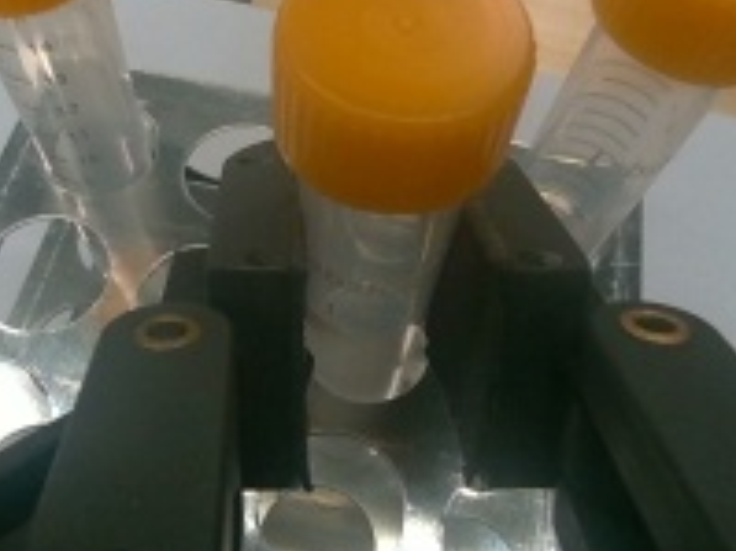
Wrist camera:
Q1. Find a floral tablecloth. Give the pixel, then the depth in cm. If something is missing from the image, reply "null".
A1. null

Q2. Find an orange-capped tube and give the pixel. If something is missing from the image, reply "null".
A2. 404,68

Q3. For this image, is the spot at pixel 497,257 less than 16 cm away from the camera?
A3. Yes

